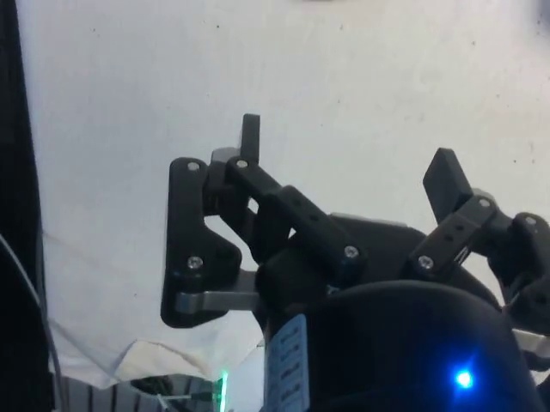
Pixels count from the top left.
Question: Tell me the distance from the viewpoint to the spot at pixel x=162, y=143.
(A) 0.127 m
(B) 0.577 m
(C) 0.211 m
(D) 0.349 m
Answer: B

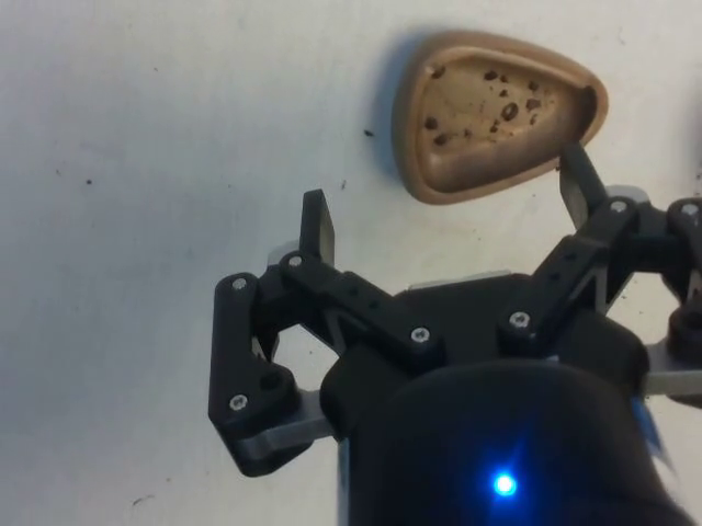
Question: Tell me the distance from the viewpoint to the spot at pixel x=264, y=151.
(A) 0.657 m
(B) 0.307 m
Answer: B

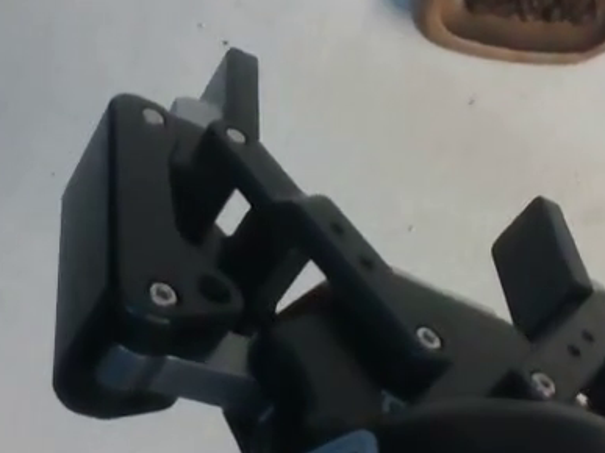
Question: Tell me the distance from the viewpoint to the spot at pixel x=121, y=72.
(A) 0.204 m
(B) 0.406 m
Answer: B

